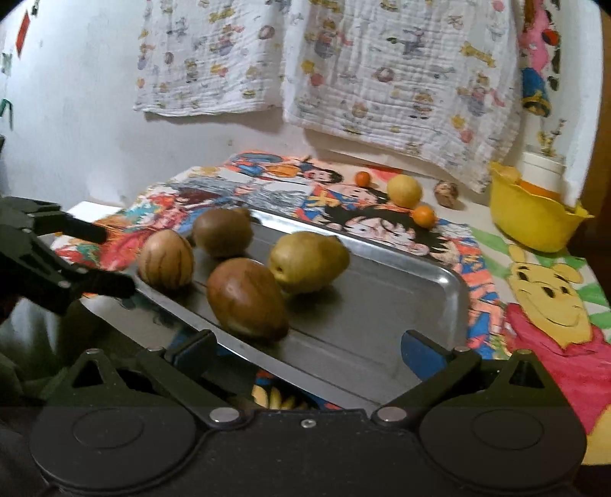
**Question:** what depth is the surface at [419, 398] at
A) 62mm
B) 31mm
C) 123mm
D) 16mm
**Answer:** A

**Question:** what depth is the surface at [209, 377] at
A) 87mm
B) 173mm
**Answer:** B

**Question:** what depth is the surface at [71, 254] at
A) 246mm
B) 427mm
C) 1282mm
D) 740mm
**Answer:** A

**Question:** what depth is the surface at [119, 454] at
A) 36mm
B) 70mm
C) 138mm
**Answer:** A

